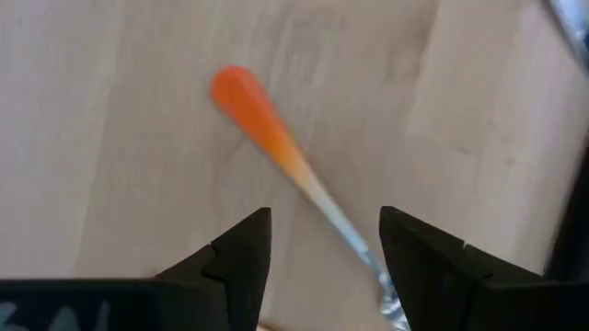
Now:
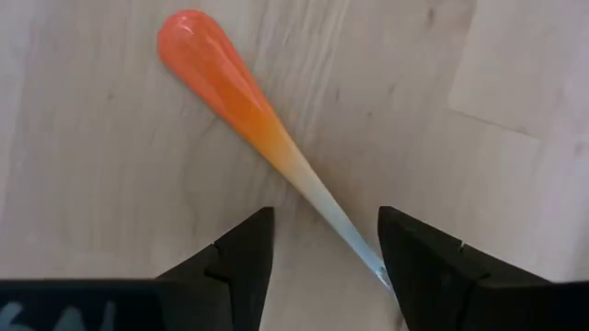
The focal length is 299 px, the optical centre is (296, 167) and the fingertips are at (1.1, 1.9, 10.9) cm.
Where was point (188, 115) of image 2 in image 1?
[223, 136]
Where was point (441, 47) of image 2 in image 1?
[399, 92]
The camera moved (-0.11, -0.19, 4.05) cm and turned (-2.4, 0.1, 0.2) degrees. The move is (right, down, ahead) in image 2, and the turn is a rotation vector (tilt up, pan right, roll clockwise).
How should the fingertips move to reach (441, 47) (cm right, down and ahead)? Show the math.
Match in image 1: (399, 92)
Lens distortion: small
Corrected for the turn = (399, 92) rotated by (2.4, -0.1, -0.2) degrees = (399, 78)
Shift in x = 399 - 441 = -42 px
Pixels from centre = 399 - 296 = 103 px
Depth = (focal length · move right - pixels from centre · move ahead) / shift = (299 · (-0.11) - 103 · 4.05) / (-42) = (-32.89 - 417.15) / (-42) = -450.04 / (-42) = 10.7 cm
Right of the camera = (x - centre x) · depth / focal length = (441 - 296) · 10.7 / 299 = 5.2 cm
Down from the camera = (y - centre y) · depth / focal length = (47 - 167) · 10.7 / 299 = -4.3 cm
Offset = (right, down, depth) - fingertips = (5.2, -4.3, 10.7) - (1.1, 1.9, 10.9) = (4.1, -6.2, -0.2) cm
Is that point where the fingertips would close? no
